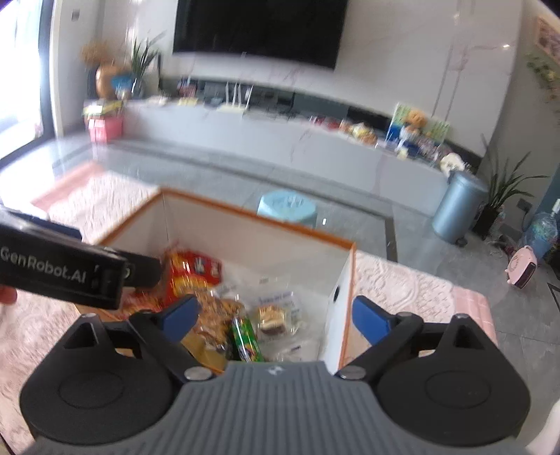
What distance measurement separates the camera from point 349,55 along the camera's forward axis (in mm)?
1331

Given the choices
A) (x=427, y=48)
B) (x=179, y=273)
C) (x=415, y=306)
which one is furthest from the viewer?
(x=427, y=48)

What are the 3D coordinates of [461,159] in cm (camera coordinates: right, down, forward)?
(132.3, -55.2, 147.9)

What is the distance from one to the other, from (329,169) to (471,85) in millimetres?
1194

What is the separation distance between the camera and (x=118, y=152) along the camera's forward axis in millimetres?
1644

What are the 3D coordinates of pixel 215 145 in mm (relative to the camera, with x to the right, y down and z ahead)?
(-429, -631, 1726)

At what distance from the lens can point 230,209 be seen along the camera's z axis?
356 mm

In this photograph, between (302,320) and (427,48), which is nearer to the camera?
(302,320)

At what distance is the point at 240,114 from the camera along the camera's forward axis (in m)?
1.54

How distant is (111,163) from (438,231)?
2202 mm

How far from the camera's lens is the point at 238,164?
1.66 meters

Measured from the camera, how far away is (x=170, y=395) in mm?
48

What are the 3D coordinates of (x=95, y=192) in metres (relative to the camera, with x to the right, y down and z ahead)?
(-0.448, -0.108, 0.529)

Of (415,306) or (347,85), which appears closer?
(415,306)

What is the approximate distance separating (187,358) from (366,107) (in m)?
1.82

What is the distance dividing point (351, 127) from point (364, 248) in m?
0.87

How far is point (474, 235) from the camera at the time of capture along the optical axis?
4.850 feet

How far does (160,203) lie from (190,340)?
0.723 ft

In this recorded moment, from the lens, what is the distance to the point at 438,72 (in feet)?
3.94

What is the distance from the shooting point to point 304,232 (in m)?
0.34

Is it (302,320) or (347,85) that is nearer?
(302,320)

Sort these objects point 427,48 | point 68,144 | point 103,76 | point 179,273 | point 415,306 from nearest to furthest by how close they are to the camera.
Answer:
point 179,273 < point 415,306 < point 427,48 < point 103,76 < point 68,144

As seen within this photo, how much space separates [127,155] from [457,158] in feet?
7.37
